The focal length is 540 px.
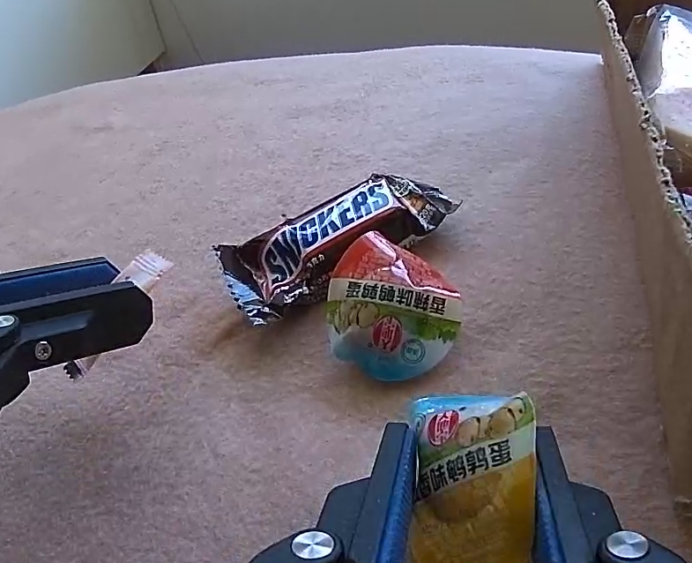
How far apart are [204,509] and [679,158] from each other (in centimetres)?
18.5

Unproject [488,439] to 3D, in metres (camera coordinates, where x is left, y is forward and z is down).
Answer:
(-0.027, 0.100, 0.031)

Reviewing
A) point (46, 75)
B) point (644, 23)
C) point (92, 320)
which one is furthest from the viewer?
point (46, 75)

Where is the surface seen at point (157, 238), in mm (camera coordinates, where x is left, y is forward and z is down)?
(86, 236, -19)

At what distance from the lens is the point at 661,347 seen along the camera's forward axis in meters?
0.124

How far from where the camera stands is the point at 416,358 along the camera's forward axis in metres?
0.154

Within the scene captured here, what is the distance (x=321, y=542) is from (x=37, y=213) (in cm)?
28.8

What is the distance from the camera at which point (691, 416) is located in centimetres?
9.6

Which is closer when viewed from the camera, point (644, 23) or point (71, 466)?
point (71, 466)

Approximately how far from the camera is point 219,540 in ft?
0.438

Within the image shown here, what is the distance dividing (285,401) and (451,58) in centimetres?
21.9

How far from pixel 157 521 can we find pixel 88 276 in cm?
7.9

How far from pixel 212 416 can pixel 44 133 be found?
32.5cm

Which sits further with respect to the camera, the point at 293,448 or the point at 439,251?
the point at 439,251

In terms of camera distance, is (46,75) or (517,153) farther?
(46,75)

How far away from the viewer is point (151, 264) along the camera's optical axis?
6.55 inches

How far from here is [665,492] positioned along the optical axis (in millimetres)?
113

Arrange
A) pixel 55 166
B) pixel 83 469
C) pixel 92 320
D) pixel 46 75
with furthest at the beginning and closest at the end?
pixel 46 75
pixel 55 166
pixel 83 469
pixel 92 320

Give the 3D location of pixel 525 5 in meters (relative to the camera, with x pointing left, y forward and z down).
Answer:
(-0.209, 0.594, -0.351)

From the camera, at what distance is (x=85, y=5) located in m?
0.643

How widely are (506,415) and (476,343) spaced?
0.192 feet

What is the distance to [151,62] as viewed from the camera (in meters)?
0.807

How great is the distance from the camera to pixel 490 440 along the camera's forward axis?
0.326 ft
